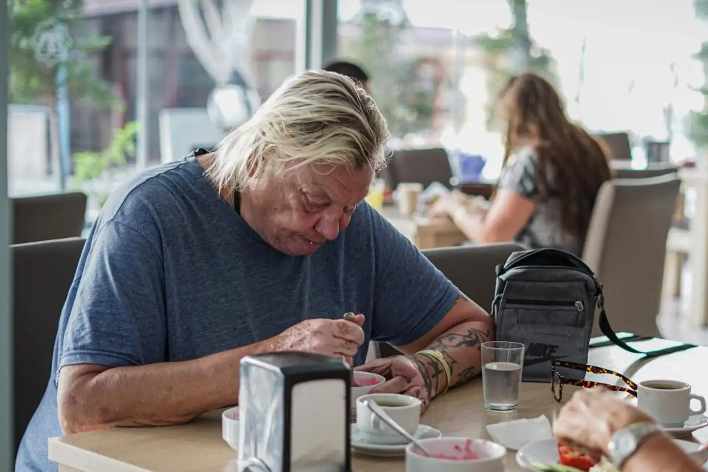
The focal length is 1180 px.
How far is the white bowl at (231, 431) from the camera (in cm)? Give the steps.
Endpoints: (235, 406), (234, 450)
Actual span ≈ 5.4 cm
Apparent span = √((235 − 234)² + (450 − 406)²) = 44 px
Distance = focal length × actual span / apparent span = 1180 × 5.4 / 44 = 144.8 cm
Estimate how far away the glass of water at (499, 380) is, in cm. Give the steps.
Endpoints: (503, 341), (499, 411)
Actual span ≈ 10.2 cm
Apparent span = √((503 − 499)² + (411 − 341)²) = 70 px
Distance = focal length × actual span / apparent span = 1180 × 10.2 / 70 = 171.9 cm
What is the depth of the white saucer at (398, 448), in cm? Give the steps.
Endpoints: (351, 435), (441, 436)
Actual span ≈ 10.9 cm
Apparent span = √((441 − 351)² + (436 − 435)²) = 90 px
Distance = focal length × actual span / apparent span = 1180 × 10.9 / 90 = 142.9 cm
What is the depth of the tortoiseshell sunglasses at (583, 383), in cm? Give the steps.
Endpoints: (551, 388), (635, 383)
Actual span ≈ 13.0 cm
Apparent span = √((635 − 551)² + (388 − 383)²) = 84 px
Distance = focal length × actual span / apparent span = 1180 × 13.0 / 84 = 182.6 cm
